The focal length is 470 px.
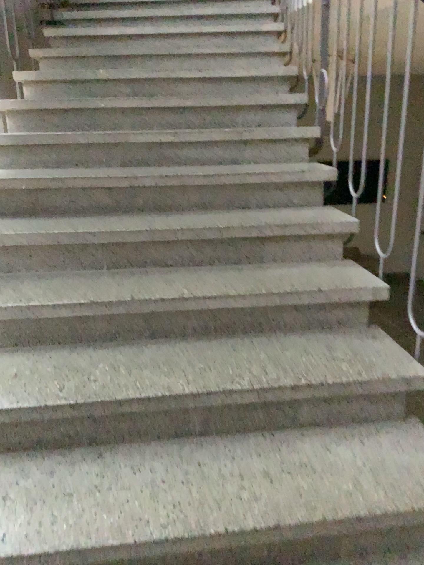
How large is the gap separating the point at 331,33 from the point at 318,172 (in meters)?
0.57

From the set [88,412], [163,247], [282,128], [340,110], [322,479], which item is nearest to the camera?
[322,479]

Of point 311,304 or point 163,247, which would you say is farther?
point 163,247

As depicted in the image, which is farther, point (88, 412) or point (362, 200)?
point (362, 200)

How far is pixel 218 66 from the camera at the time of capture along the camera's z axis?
2.90 metres

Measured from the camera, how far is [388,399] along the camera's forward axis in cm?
133

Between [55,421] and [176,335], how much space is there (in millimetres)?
462

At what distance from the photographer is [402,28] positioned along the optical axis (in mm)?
1385

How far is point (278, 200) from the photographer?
2.01m

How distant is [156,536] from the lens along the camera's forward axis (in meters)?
0.99

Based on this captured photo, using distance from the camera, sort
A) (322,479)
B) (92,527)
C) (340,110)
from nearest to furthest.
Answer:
1. (92,527)
2. (322,479)
3. (340,110)

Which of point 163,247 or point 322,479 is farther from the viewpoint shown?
point 163,247

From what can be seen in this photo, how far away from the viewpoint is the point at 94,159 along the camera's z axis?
87.0 inches

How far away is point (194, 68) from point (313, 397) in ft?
7.50

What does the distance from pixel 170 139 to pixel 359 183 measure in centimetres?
90

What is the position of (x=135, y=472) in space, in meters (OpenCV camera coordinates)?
(-0.19, 0.49, 1.19)

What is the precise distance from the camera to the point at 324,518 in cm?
106

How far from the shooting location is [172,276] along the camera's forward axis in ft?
5.52

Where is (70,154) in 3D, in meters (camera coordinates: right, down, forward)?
(-0.66, -0.58, 2.22)

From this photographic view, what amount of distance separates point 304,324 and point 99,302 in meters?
0.67

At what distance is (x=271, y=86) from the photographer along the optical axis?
272cm

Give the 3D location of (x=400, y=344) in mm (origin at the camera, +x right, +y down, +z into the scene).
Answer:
(600, 217, 1499)

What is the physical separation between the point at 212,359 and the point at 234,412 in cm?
19
